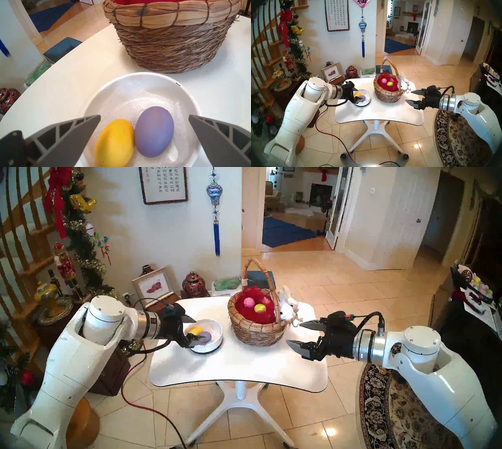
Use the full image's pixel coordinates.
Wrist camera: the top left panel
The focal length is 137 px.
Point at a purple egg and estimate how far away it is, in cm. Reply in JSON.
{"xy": [154, 135], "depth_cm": 13.1}
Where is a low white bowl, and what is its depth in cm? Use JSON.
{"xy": [140, 75], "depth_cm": 18.7}
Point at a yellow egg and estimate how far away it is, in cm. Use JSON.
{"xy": [114, 144], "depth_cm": 13.1}
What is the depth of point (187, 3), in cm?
15.0
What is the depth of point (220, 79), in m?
0.232
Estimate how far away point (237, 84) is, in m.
0.220
